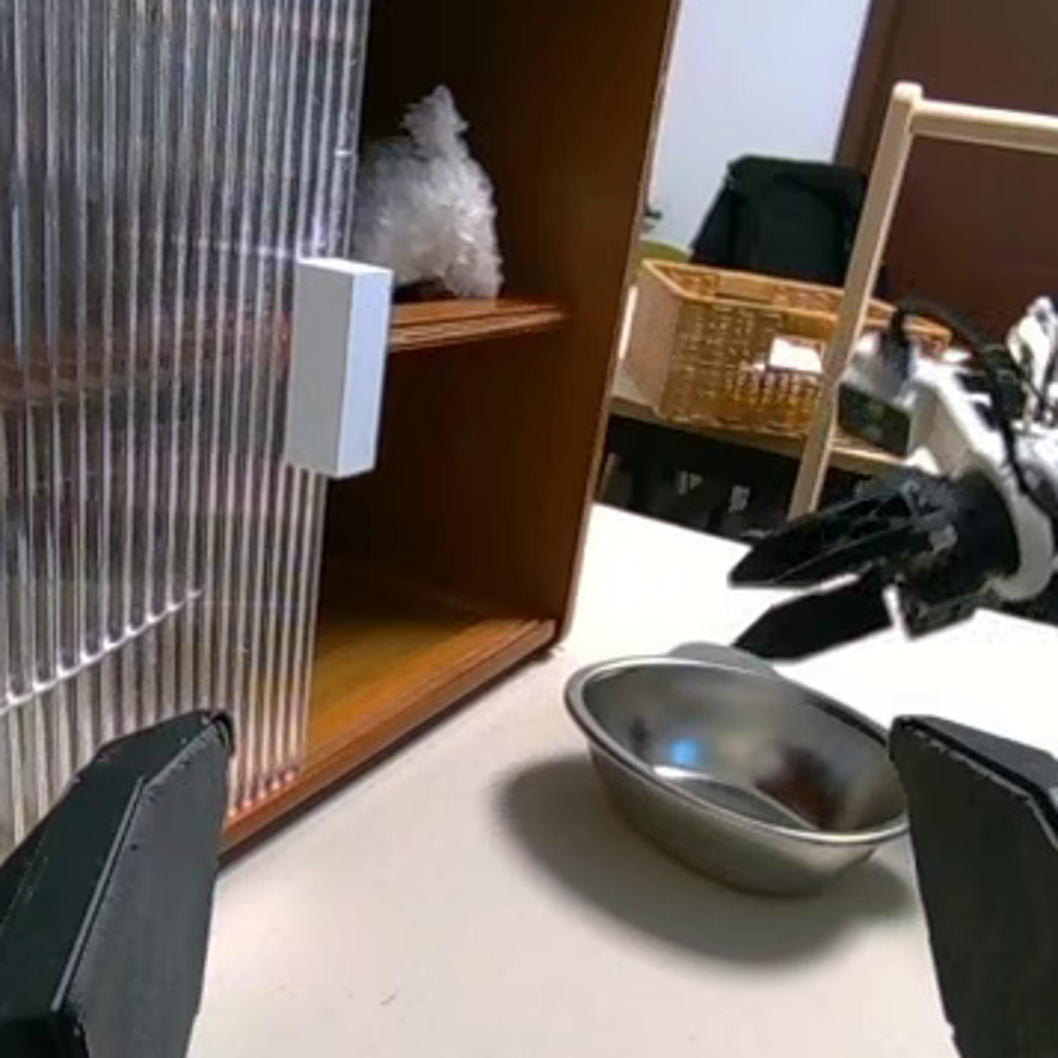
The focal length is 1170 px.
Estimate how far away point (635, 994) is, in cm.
34.2
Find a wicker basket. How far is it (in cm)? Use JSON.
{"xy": [715, 336], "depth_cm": 123.8}
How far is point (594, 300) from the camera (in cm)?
51.1
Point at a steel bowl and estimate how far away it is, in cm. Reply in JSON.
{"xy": [763, 780], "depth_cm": 47.1}
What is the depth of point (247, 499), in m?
0.34
